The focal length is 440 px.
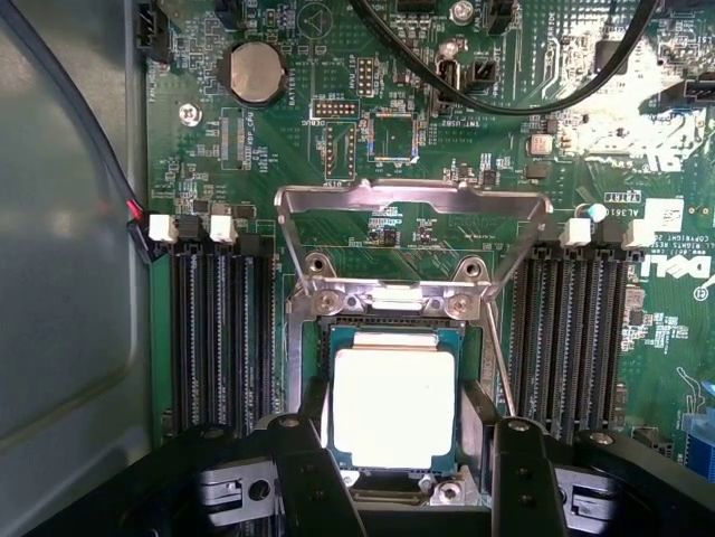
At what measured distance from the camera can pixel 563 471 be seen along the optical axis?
3.72 inches

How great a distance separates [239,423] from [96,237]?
84mm

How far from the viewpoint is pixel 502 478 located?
3.16 inches

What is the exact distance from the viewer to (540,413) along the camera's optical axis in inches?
6.32

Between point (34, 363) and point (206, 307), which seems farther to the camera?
point (206, 307)

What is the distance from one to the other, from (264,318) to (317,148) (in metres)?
0.07

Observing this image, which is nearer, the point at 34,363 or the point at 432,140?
the point at 34,363

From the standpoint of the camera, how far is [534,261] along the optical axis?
15.3 cm

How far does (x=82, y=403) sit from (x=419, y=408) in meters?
0.11

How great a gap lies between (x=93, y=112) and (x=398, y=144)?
0.318ft

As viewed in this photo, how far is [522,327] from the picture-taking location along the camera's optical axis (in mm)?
158

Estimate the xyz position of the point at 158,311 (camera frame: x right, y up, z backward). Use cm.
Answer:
(-7.4, -1.4, -16.4)

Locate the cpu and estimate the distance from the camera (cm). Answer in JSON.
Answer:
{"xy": [394, 402], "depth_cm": 15.2}

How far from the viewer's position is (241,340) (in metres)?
0.16

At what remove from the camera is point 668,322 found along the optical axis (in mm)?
159

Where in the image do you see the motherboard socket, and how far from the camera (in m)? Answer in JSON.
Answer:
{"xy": [391, 316], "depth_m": 0.157}

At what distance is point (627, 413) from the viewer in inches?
6.43

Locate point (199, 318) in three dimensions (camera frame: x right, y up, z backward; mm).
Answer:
(-58, -16, -162)
